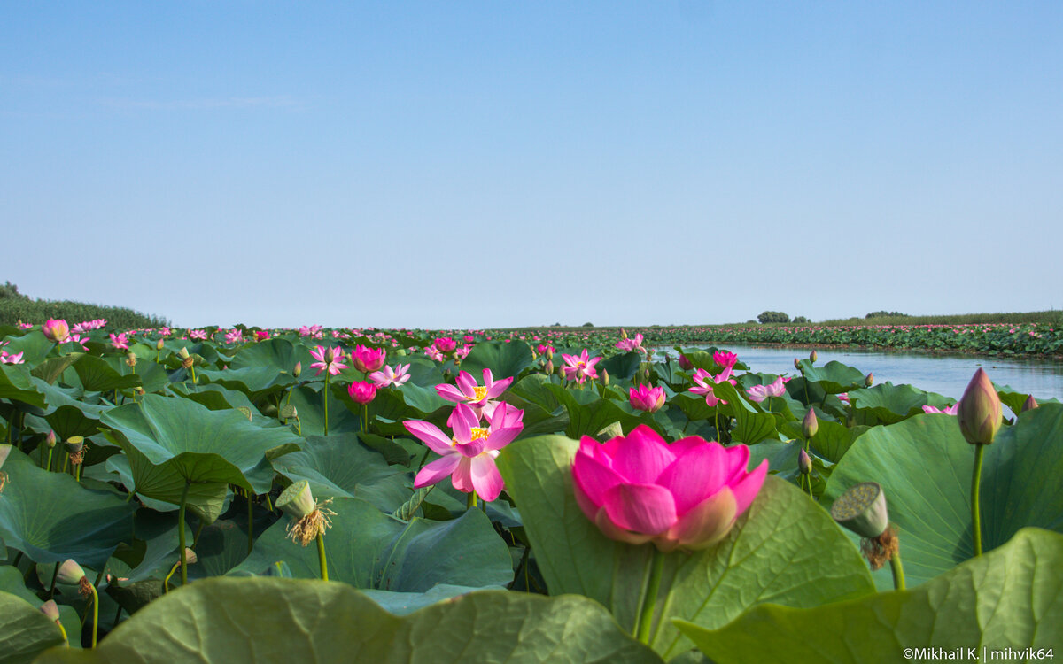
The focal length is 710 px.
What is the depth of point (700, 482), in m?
0.65
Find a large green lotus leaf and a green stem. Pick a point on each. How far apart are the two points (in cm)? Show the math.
Large green lotus leaf: pixel (391, 549), depth ≈ 115.9 cm
Green stem: pixel (976, 499), depth ≈ 90.9 cm
Offset in the image plane ≈ 80.4 cm
Depth offset = 115.9 − 90.9 = 25.0 cm
Straight-line distance = √(offset in the image plane² + depth offset²) = √(80.4² + 25.0²) = 84.2 cm
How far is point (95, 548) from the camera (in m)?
1.47
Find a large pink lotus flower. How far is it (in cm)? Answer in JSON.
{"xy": [663, 489], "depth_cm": 61.7}
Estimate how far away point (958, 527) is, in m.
1.05
